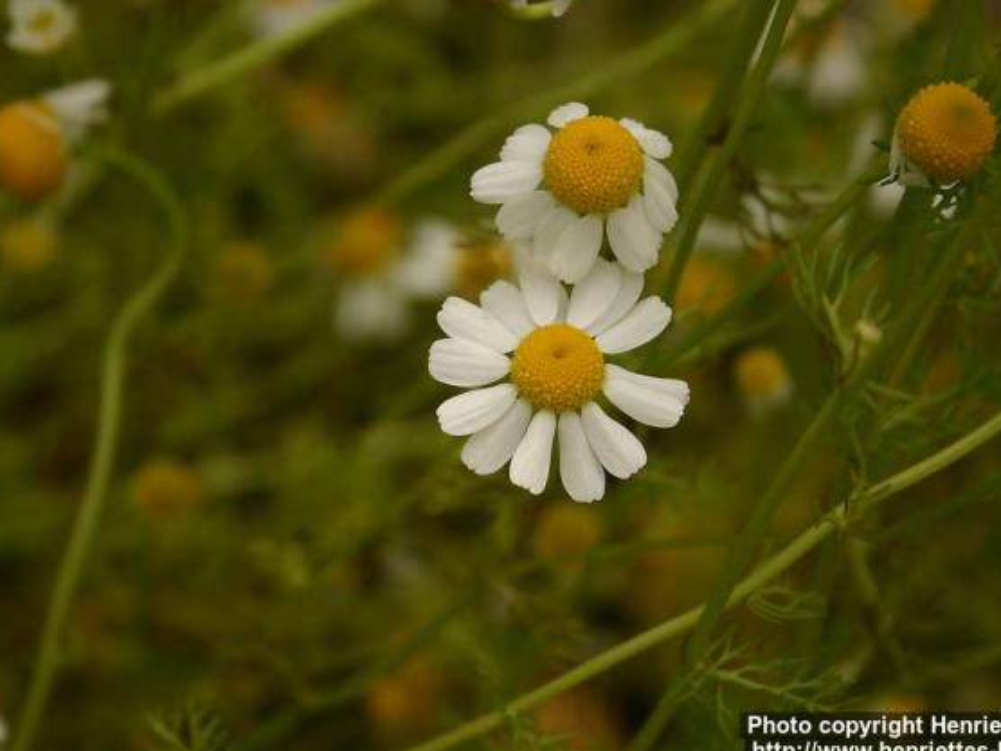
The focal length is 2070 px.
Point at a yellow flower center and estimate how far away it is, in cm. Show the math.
Pixel: (26, 150)
Endpoints: (15, 101), (38, 199)
Size in the image = √((38 - 15)² + (199 - 101)²) = 101 px
Actual size ≈ 1.0 cm
Distance from the camera = focal length · actual size / size in the image = 2070 · 1.0 / 101 = 20.5 cm
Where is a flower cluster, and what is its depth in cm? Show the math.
Pixel: (562, 305)
Endpoints: (533, 492), (595, 117)
Size in the image = √((595 - 533)² + (492 - 117)²) = 380 px
Actual size ≈ 3.0 cm
Distance from the camera = focal length · actual size / size in the image = 2070 · 3.0 / 380 = 16.3 cm
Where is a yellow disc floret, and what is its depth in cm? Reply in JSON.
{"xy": [947, 132], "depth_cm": 15.2}
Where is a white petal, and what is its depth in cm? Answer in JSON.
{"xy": [578, 461], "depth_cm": 16.2}
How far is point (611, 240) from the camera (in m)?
0.16
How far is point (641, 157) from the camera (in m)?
0.16
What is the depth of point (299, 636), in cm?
22.0
